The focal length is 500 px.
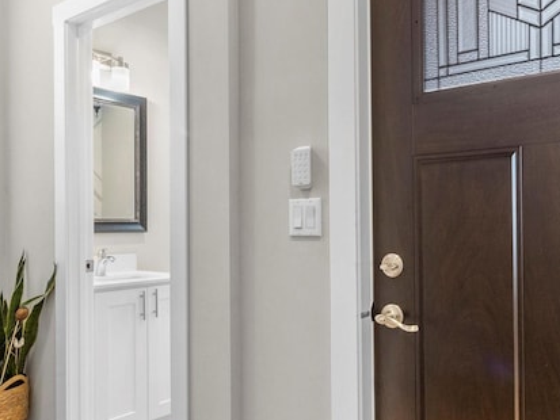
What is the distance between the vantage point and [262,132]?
168 cm

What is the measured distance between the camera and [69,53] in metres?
2.43

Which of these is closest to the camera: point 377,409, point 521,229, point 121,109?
point 521,229

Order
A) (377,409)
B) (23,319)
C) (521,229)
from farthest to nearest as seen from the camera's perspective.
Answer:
1. (23,319)
2. (377,409)
3. (521,229)

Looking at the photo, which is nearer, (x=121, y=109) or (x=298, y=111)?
(x=298, y=111)

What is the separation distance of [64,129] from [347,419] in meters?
1.83

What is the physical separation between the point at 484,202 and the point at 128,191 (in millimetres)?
2419

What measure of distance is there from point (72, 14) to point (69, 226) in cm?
96

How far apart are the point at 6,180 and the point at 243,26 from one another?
1742 millimetres

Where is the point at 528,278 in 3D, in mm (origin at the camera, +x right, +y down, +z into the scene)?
(615, 170, 1199)

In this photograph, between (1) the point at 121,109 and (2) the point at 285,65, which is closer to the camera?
(2) the point at 285,65

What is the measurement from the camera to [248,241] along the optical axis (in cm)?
170

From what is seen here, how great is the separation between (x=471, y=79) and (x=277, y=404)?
1.15m

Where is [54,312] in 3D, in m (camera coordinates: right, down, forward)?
(-1.07, 0.49, 2.43)

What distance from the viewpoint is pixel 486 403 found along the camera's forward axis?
4.11 feet

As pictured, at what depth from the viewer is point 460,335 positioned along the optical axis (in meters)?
1.30

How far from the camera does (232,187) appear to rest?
1697 millimetres

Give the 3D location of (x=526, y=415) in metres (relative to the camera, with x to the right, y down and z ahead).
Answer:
(0.61, 0.51, 1.19)

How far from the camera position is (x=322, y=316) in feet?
4.95

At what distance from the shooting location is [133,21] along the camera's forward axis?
10.8 ft

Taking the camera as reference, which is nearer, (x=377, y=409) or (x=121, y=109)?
(x=377, y=409)

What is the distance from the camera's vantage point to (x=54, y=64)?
2468 mm

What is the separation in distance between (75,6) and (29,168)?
0.83 metres
